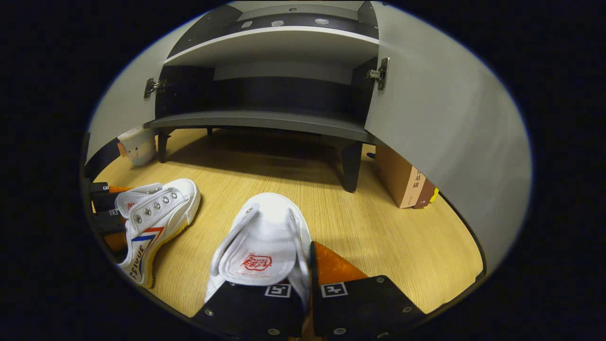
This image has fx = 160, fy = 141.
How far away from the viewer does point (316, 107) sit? 45.0 centimetres
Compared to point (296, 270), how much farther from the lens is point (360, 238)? 11.7 centimetres
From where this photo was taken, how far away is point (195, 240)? 15.8 centimetres
